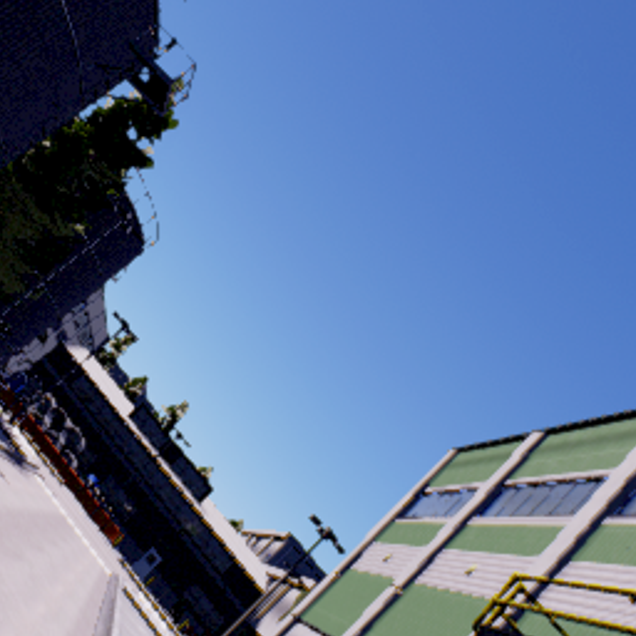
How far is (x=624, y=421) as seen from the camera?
26.4 metres

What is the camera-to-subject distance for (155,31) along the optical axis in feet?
77.6

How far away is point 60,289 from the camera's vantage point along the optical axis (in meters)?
40.2

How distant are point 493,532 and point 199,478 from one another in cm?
5757

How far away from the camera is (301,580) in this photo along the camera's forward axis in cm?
6881

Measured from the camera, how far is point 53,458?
66661 mm

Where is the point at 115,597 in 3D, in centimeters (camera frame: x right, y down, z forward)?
(-828, 1079, 3257)

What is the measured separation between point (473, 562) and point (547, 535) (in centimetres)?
313

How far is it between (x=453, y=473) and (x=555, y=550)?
14.4m

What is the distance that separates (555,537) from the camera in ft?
75.8

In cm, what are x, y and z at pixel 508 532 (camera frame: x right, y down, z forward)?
(507, 587, 2587)

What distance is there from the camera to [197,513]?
3039 inches

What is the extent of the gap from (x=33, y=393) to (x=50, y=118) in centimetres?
5310

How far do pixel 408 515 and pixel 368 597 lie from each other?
6.40 metres

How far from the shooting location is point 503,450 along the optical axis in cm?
3346

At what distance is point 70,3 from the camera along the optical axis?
64.5 ft

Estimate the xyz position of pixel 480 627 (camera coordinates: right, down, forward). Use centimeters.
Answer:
(207, 418, 1276)
